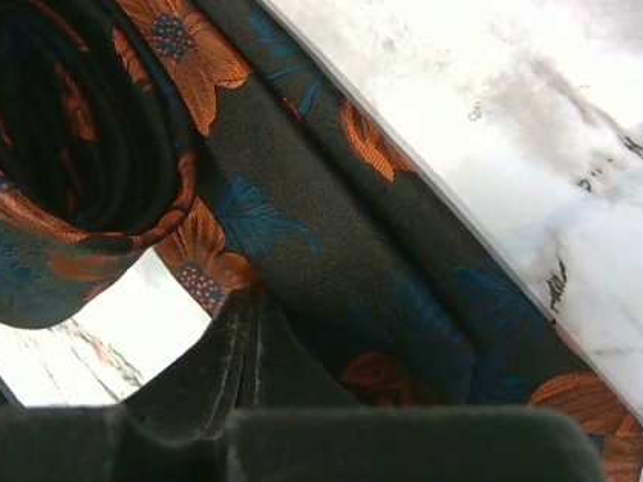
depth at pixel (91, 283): 0.127 m.
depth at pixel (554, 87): 0.098 m.
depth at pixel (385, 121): 0.116 m.
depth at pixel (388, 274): 0.118 m.
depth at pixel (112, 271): 0.124 m.
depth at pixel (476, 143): 0.109 m.
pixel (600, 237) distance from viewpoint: 0.105 m.
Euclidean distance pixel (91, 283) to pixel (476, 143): 0.084 m.
